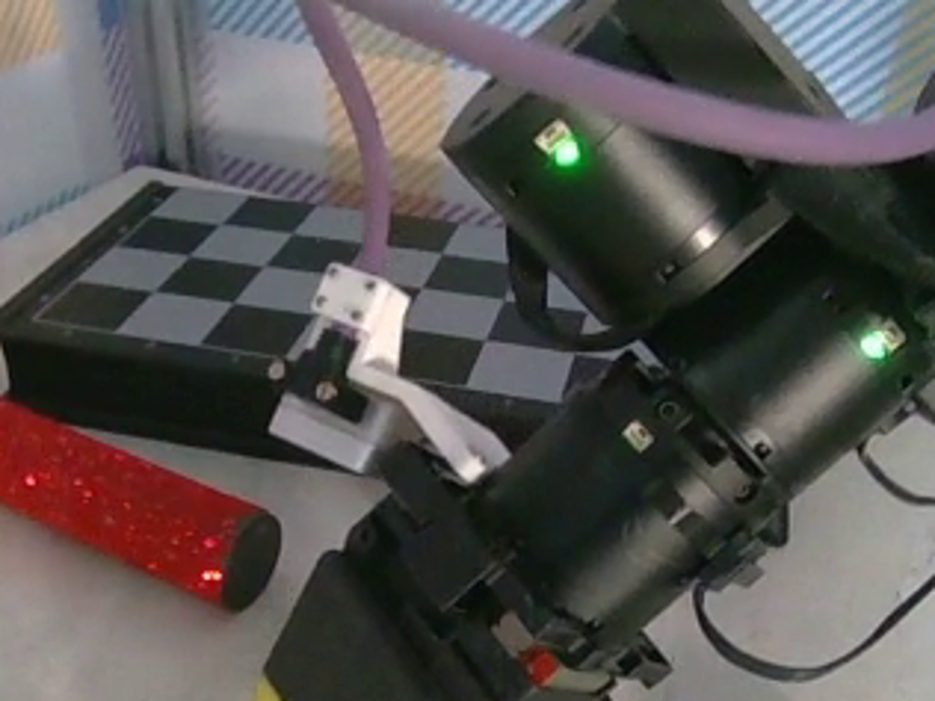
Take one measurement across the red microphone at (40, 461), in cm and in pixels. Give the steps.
Actual size ≈ 3.6 cm
Endpoints: (17, 511), (57, 425)
Size in the image = √((57 − 17)² + (511 − 425)²) = 95 px
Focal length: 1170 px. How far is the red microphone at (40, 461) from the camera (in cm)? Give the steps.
Distance = focal length × actual size / size in the image = 1170 × 3.6 / 95 = 44.3 cm
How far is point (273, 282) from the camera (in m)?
0.554
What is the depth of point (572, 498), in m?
0.276
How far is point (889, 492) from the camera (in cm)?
50.1
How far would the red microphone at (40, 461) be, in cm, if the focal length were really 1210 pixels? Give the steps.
Distance = focal length × actual size / size in the image = 1210 × 3.6 / 95 = 45.9 cm
